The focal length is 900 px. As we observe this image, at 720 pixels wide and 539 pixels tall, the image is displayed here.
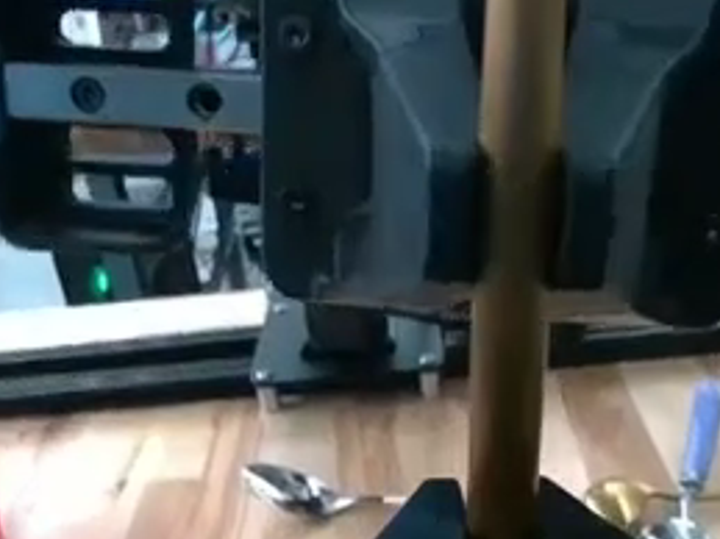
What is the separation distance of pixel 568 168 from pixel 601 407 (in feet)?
1.60

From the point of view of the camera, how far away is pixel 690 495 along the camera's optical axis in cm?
44.3

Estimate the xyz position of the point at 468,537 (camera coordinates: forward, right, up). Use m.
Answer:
(0.088, 0.011, -0.027)

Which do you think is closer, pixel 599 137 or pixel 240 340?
pixel 599 137

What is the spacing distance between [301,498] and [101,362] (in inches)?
9.32

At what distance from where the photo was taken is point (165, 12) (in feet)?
0.54

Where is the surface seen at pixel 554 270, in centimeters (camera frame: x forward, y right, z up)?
(8.5, 1.9, 0.0)

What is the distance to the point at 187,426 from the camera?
58.5 cm

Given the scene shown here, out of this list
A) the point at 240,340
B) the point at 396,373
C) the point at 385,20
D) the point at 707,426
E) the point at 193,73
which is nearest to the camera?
the point at 385,20

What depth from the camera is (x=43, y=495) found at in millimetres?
530

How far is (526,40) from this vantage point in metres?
0.08

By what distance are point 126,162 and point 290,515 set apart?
345 mm

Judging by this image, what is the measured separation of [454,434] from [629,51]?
1.446 ft

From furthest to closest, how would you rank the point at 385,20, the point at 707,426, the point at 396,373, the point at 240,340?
the point at 240,340, the point at 396,373, the point at 707,426, the point at 385,20

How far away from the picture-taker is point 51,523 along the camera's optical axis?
0.50 m

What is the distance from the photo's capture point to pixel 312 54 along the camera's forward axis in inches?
5.02

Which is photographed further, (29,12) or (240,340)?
(240,340)

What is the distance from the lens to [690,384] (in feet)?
1.82

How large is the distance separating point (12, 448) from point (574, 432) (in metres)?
0.36

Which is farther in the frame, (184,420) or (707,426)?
(184,420)

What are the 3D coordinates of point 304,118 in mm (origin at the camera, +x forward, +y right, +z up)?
(129, -8, 21)

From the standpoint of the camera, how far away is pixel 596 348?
23.35 inches
